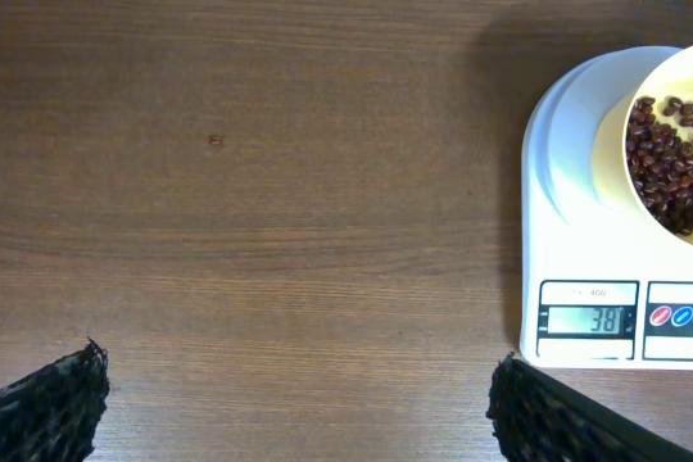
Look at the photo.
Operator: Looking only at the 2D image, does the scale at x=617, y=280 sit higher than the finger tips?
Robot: yes
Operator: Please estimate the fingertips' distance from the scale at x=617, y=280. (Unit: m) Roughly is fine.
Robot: 0.29
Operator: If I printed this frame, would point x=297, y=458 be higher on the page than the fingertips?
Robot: no
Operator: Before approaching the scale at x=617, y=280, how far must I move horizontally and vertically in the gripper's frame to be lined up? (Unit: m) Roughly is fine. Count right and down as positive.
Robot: 0.22, 0.08
